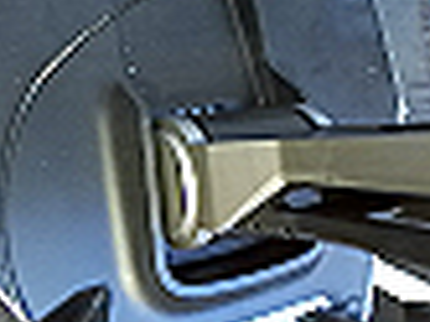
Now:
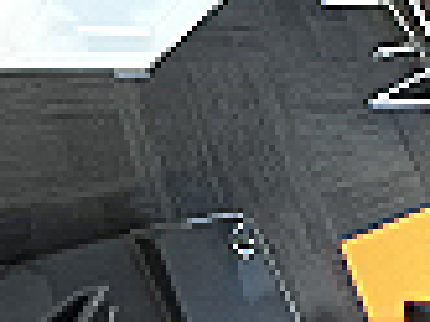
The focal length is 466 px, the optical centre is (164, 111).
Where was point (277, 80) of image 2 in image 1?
out of view
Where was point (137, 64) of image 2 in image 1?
out of view
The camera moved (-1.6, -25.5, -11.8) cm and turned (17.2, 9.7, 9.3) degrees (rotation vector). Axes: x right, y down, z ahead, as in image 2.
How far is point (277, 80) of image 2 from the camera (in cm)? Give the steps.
In image 1: out of view, so can't triangulate
Depth ~ 158.6 cm
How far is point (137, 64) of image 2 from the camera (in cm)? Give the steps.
In image 1: out of view, so can't triangulate
Depth ~ 123.4 cm
